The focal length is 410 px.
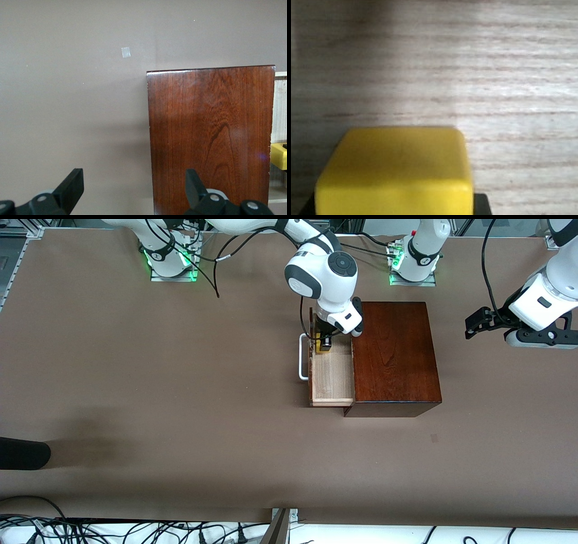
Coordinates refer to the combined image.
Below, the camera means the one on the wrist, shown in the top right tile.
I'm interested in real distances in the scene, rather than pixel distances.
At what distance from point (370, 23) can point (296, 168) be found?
0.071 meters

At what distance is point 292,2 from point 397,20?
43 millimetres

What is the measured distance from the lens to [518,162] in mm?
188

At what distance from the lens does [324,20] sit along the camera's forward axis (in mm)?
163

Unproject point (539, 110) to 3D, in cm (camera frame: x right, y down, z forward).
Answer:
(4.6, 0.1, 18.1)

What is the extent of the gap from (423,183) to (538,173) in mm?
75

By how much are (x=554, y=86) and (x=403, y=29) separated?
0.069m

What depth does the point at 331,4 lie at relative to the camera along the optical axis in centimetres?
16.1

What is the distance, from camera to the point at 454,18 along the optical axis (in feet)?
0.547

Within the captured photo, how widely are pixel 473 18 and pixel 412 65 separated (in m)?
0.032

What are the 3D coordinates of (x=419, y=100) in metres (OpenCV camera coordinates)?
(-0.006, -0.003, 0.176)

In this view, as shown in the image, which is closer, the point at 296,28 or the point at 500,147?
the point at 296,28

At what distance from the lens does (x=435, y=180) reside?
0.446 feet

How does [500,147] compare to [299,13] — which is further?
[500,147]

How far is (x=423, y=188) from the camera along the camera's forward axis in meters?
0.134

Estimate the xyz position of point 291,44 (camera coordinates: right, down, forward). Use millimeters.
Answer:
(-58, -26, 165)

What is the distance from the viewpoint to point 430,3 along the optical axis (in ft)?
0.538

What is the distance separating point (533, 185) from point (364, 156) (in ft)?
0.272

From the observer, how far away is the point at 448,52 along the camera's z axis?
171 mm

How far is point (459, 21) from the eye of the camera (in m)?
0.167

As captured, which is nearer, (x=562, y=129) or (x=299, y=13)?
(x=299, y=13)
